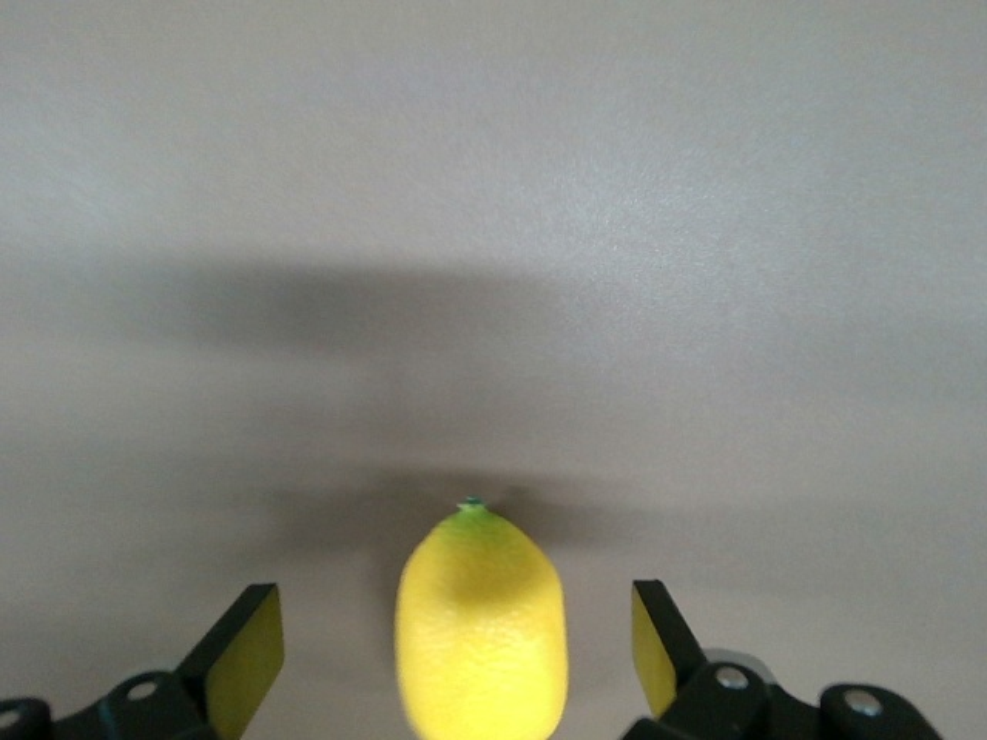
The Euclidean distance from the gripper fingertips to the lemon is 2.7cm.
